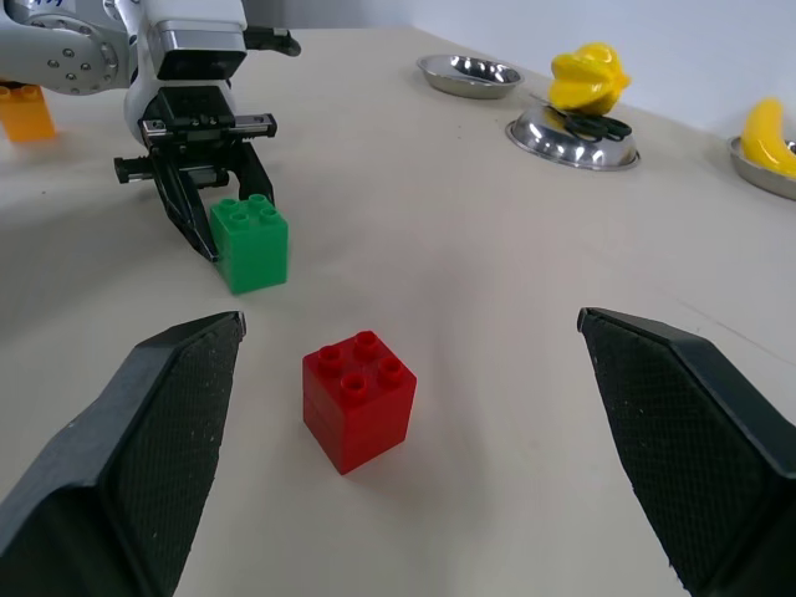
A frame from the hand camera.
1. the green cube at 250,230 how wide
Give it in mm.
38 mm.
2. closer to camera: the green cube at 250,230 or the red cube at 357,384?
The red cube.
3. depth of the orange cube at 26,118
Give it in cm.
37.4 cm.
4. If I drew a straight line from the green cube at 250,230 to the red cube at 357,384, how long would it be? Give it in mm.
115 mm.
